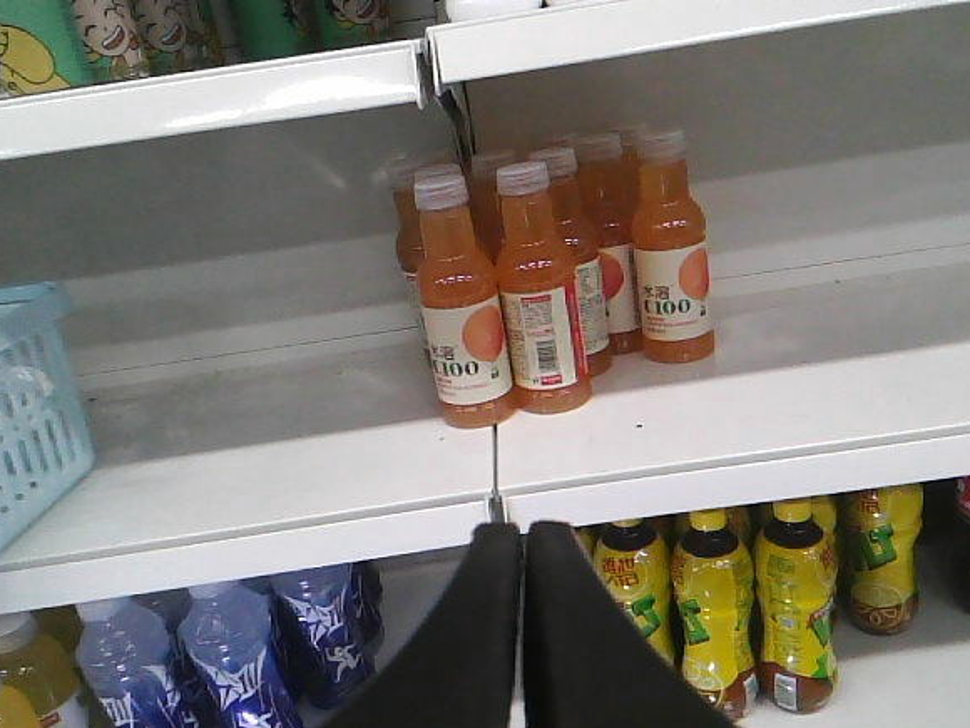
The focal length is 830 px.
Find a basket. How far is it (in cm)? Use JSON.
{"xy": [40, 447], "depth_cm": 65.5}
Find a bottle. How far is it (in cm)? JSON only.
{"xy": [668, 221], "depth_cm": 69.3}
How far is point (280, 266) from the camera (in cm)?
85.6
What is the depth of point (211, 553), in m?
0.574
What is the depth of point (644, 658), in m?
0.081
